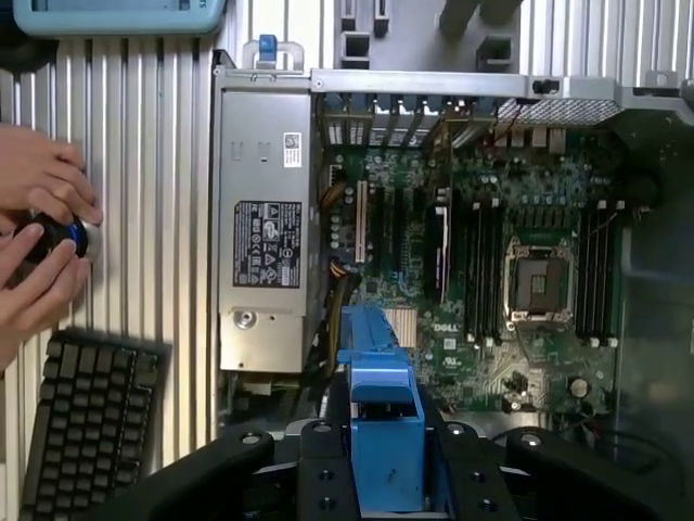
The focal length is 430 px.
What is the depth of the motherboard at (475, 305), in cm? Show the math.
True span ≈ 29.3 cm
Edges: (474, 411), (477, 145)
Span in pixels = √((477 - 474)² + (411 - 145)²) = 266 px
Depth = focal length · true span / span in pixels = 430 · 29.3 / 266 = 47.4 cm
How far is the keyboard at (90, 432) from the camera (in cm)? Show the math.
True span ≈ 12.4 cm
Edges: (35, 423), (149, 442)
Span in pixels = √((149 - 35)² + (442 - 423)²) = 116 px
Depth = focal length · true span / span in pixels = 430 · 12.4 / 116 = 46.0 cm
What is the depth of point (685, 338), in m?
0.375
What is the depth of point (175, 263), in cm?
49.2
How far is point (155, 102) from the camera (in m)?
0.478
